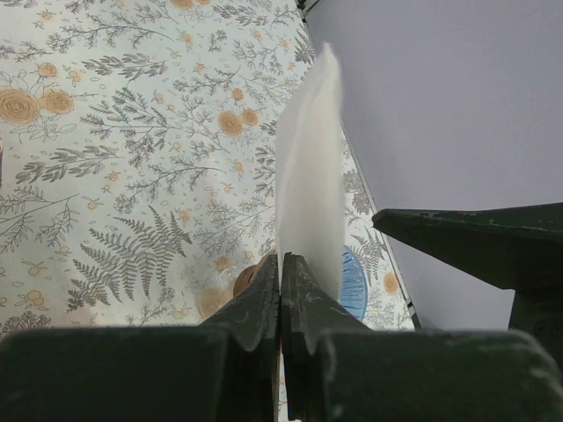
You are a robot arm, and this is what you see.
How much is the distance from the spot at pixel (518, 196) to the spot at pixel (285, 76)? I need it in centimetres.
approximately 44.0cm
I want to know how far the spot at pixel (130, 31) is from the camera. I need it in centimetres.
approximately 50.8cm
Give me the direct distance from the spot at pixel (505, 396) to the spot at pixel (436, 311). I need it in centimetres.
approximately 80.4cm
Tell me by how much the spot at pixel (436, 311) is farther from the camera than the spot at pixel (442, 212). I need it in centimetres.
approximately 60.6cm
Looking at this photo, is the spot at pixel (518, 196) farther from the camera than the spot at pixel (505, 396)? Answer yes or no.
yes
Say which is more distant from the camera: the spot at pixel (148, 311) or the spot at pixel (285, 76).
the spot at pixel (285, 76)
